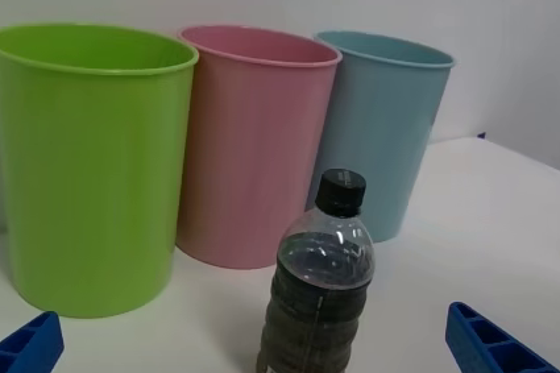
Q: How wide should I open the fingers to get around the lime green bin @ column 88, row 162 (centimetres)? No need to be exact.
A: I'd say 15 cm.
Q: Give me the longest visible dimension of the lime green bin @ column 88, row 162. Answer in centimetres. No need to be exact.
A: Somewhere around 27 cm.
Q: Which would the camera see as farther away: the light blue bin @ column 385, row 127 or the pink bin @ column 256, row 140?
A: The light blue bin is further away.
